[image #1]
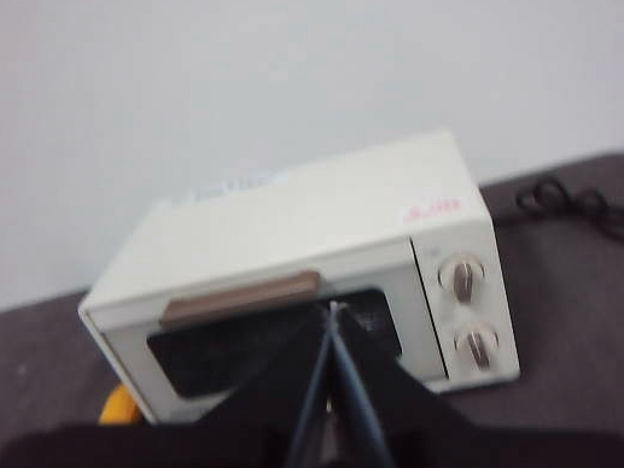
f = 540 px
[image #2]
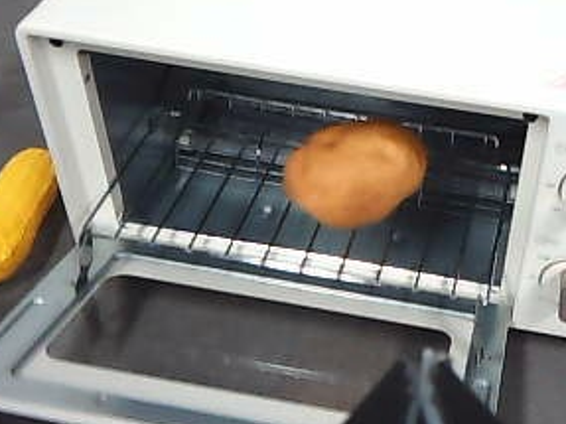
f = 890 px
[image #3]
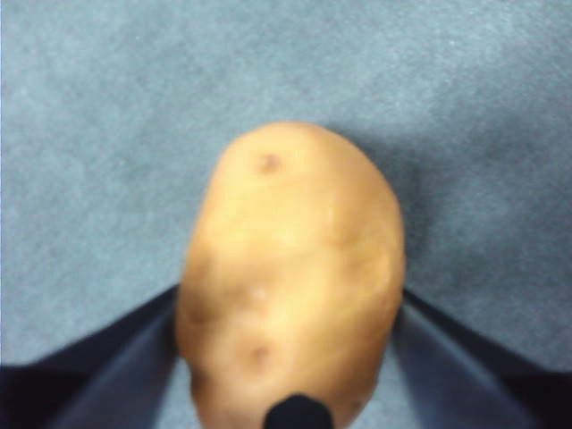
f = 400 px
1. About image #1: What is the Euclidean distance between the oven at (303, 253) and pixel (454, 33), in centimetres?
roughly 47.5 cm
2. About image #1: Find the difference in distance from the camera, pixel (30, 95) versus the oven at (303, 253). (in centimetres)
roughly 34.4 cm
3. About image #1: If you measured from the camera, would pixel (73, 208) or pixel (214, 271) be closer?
pixel (214, 271)
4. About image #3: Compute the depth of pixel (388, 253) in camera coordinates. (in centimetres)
roughly 9.3 cm
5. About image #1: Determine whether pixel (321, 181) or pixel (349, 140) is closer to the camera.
pixel (321, 181)
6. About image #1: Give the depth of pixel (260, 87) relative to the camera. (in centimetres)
roughly 78.4 cm
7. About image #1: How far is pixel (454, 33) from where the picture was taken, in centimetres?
roughly 75.1 cm
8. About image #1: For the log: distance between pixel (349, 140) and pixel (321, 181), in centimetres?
roughly 28.5 cm
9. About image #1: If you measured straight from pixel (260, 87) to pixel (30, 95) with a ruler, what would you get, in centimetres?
roughly 32.5 cm
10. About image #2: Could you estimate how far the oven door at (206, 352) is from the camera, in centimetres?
roughly 59.4 cm
